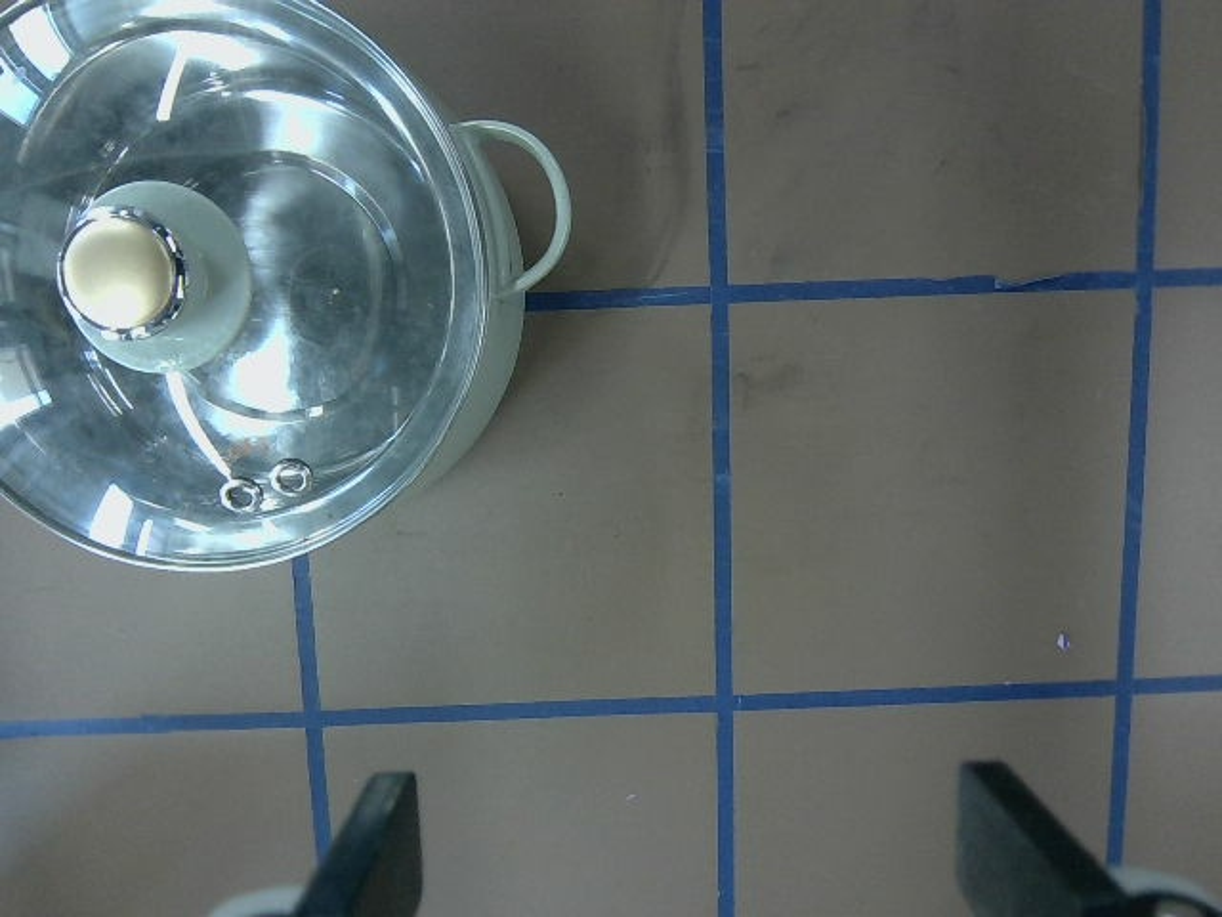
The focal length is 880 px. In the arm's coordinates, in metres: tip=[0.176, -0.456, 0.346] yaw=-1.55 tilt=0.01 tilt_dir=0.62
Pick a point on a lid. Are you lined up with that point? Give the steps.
Lid: at (243, 285)
Spot straight below the gripper: (641, 507)
Gap right in the picture ≈ -0.151 m
Gap up in the picture ≈ 0.111 m
Picture right, in the arm's axes = (cos(yaw), sin(yaw)) = (cos(-1.55), sin(-1.55)) = (0.021, -1.000)
Picture up, in the arm's axes = (-sin(yaw), cos(yaw)) = (1.000, 0.021)
Move = gap right · picture right + gap up · picture up = -0.151 · (0.021, -1.000) + 0.111 · (1.000, 0.021) = (0.108, 0.153) m
Target = tip + move = (0.176, -0.456) + (0.108, 0.153) = (0.284, -0.303) m
Distance to move = √(0.108² + 0.153²) = 0.187 m
Lined up (within 0.02 m)? 0.187 ≥ 0.02, so no
